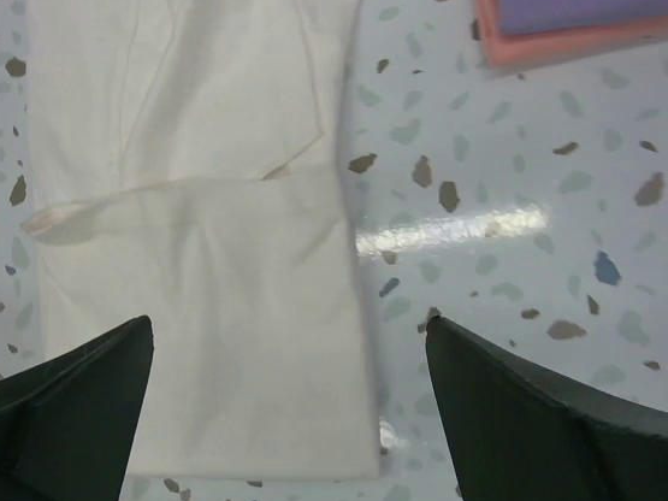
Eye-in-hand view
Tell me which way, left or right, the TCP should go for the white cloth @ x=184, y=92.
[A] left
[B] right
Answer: A
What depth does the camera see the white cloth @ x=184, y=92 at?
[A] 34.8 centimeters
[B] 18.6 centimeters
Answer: A
